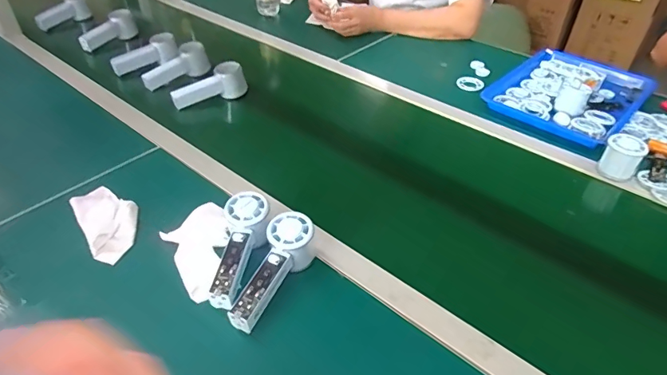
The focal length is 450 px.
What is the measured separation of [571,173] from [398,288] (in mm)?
784

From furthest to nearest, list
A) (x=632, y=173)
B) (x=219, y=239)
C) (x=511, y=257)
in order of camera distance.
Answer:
(x=511, y=257) → (x=632, y=173) → (x=219, y=239)

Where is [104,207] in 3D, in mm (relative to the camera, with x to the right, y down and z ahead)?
(-333, 28, 650)

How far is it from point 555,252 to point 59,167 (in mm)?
1316

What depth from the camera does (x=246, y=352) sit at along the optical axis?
1.716ft

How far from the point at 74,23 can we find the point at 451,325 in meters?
1.310

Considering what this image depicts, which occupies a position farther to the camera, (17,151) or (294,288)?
(17,151)

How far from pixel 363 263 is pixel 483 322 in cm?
77.5

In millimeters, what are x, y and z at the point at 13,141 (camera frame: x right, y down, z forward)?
(-746, -107, 1041)

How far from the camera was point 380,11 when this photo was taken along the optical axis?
3.864 feet

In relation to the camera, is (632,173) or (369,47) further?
(369,47)

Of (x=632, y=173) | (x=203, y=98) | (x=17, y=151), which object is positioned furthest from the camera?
(x=17, y=151)

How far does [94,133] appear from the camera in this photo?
1.176 meters

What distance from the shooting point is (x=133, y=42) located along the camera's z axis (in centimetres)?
118.1

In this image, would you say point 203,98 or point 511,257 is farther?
point 511,257

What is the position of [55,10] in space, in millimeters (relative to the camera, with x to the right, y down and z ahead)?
(-757, -481, 1218)

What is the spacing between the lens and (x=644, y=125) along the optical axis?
2.766ft

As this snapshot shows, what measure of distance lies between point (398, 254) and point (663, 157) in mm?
660

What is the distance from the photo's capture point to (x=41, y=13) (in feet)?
3.878

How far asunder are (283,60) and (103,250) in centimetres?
92.3

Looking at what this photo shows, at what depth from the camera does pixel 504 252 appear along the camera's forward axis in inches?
47.70

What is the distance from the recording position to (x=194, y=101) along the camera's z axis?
91.4 cm

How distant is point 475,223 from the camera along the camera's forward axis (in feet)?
4.017
